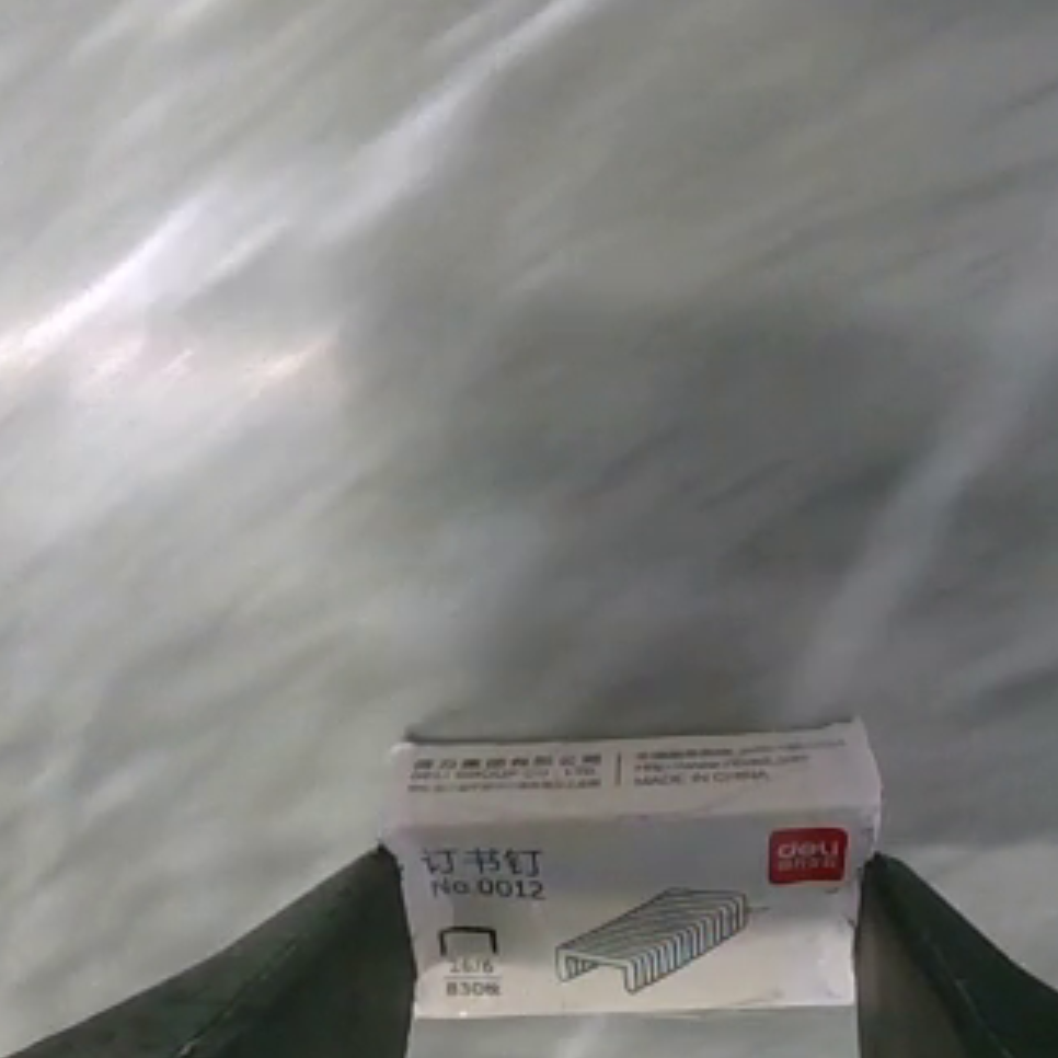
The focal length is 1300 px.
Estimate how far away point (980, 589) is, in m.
0.139
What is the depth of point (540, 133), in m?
0.112
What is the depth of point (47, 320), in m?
0.121
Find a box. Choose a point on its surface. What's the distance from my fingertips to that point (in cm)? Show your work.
Where the fingertips would meet: pixel (630, 877), depth ≈ 14.9 cm
Box: pixel (583, 872), depth ≈ 14.0 cm
Forward = object depth − fingertip depth = 14.0 − 14.9 = -0.9 cm
Right of the fingertips ≈ -0.5 cm
Down from the fingertips ≈ -0.2 cm
Straight-line distance = √(forward² + right² + down²) = √((-0.9)² + (-0.5)² + (-0.2)²) = 1.0 cm
